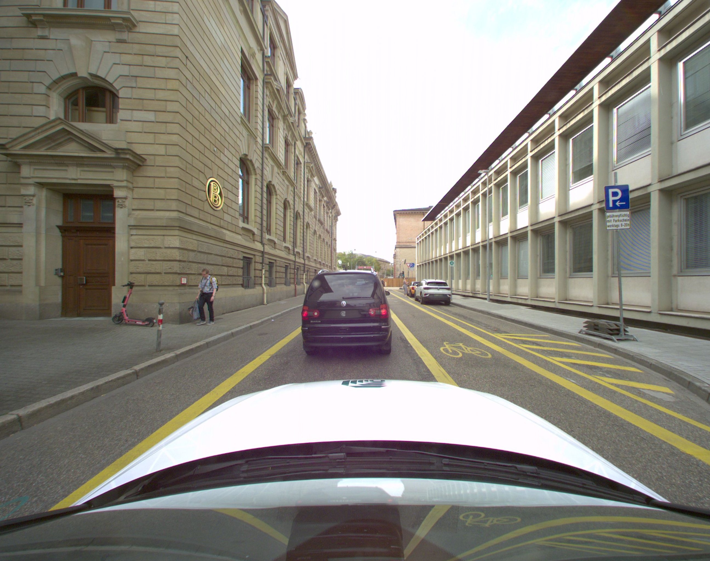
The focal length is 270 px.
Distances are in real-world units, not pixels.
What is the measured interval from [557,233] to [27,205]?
61.9 feet

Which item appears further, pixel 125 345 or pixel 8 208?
pixel 8 208

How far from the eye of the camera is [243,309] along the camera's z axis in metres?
12.6

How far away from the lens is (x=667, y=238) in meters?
7.60

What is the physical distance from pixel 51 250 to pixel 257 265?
7406mm

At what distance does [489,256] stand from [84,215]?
19689mm

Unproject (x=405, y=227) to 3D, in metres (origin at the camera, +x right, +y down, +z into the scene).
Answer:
(11.00, -12.37, 64.43)

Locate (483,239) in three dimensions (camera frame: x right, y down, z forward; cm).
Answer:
(899, -283, 1932)

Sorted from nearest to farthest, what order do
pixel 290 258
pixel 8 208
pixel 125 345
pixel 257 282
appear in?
pixel 125 345 < pixel 8 208 < pixel 257 282 < pixel 290 258

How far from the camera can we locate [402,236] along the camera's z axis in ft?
212

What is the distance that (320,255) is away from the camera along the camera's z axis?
36681 mm

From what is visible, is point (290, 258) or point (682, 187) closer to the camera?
point (682, 187)

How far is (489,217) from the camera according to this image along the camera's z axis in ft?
62.5

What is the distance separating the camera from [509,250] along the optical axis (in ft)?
50.8

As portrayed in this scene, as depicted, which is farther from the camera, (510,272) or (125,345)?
(510,272)

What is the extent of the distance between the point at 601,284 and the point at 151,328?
1472cm

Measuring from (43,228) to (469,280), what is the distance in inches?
939

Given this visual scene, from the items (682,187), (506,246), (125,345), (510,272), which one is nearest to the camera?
(125,345)

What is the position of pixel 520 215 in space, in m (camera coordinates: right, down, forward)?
(9.06, -3.50, 14.99)

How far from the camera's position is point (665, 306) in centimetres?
759

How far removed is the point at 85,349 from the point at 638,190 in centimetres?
1482

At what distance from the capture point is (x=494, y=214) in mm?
17403

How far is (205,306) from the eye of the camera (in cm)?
845
